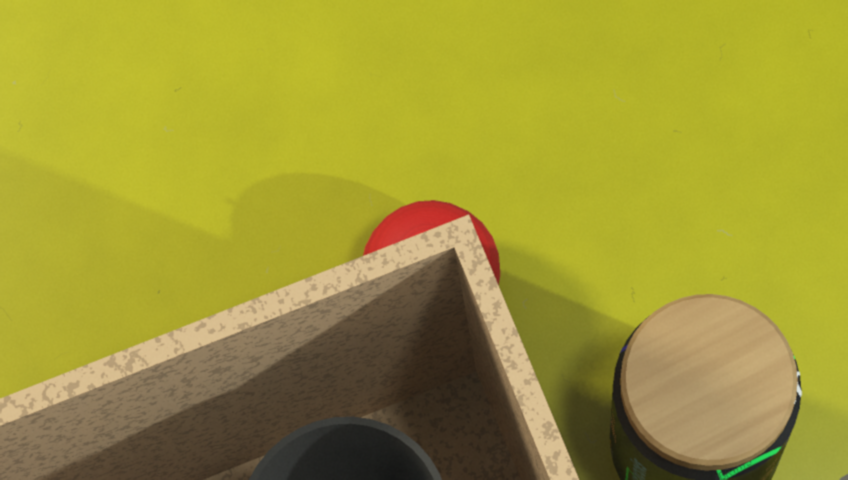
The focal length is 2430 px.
Tell me how far into the scene the jar at (x=703, y=394) sits, measured from the camera.
a. 1.020 m
b. 0.486 m
a
Tell me how far into the scene the spot at pixel (x=303, y=419) sits, measured from the camera.
a. 4.192 m
b. 1.124 m
c. 2.703 m
d. 1.743 m
b
Tell me how far into the scene the spot at pixel (x=359, y=463) sits, measured from the camera.
a. 2.076 m
b. 4.188 m
c. 1.030 m
c
